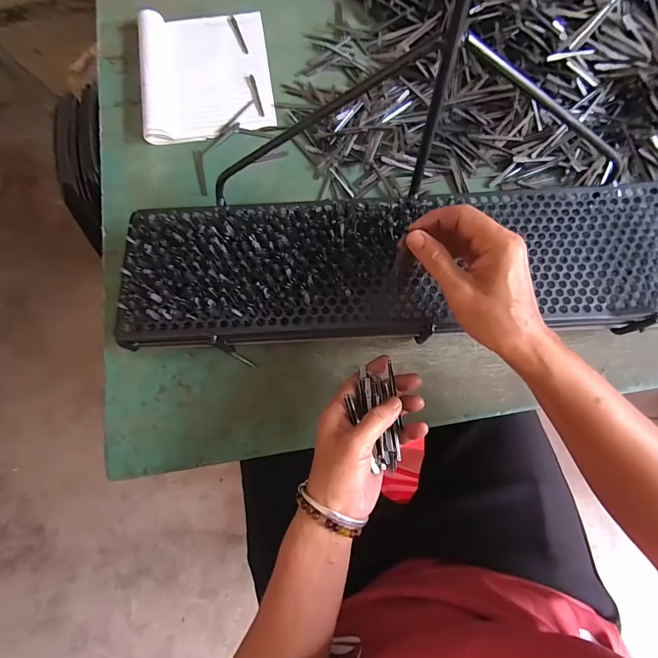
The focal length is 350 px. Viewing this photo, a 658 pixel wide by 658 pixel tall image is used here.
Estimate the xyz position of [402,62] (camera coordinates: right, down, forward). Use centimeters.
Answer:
(5.0, -17.8, 23.5)

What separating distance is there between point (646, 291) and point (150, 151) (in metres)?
0.598

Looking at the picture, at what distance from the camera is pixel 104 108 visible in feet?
1.626

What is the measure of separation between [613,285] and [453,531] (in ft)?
1.025

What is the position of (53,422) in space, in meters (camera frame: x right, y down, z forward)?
(-0.775, 0.265, 1.035)

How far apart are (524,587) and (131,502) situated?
0.991 metres

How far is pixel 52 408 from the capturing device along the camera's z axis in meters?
1.037

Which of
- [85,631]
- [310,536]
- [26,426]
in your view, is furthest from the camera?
[26,426]

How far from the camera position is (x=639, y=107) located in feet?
1.387

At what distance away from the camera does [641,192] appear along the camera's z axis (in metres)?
0.361

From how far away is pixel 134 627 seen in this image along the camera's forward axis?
0.918 m

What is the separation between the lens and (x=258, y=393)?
398mm

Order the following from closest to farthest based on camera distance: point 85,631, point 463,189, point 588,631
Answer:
point 588,631, point 463,189, point 85,631

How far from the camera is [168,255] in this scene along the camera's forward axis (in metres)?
0.355

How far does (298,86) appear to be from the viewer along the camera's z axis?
492mm

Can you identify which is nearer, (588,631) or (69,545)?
(588,631)

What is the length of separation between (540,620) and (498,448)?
0.164 m

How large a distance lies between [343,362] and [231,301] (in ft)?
0.464

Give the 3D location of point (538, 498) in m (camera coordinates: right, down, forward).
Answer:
(0.237, 0.191, 0.390)

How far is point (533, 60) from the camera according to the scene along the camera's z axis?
0.433 m

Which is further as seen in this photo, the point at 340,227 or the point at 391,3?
the point at 391,3

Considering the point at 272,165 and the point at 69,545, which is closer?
the point at 272,165

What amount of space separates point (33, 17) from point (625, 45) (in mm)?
1284
